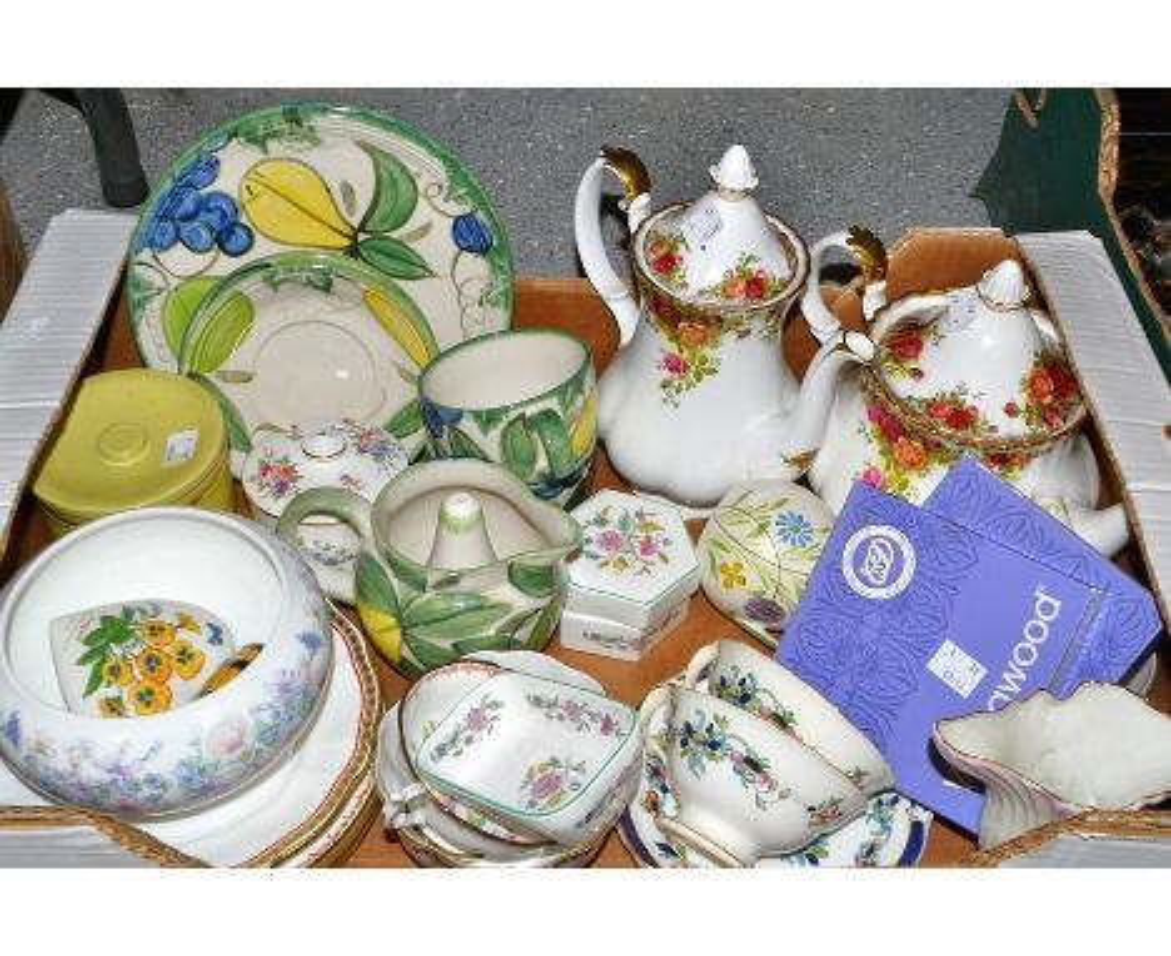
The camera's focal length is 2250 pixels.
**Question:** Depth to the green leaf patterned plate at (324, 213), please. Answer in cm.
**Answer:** 159.0

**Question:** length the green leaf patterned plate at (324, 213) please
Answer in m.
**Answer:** 0.253

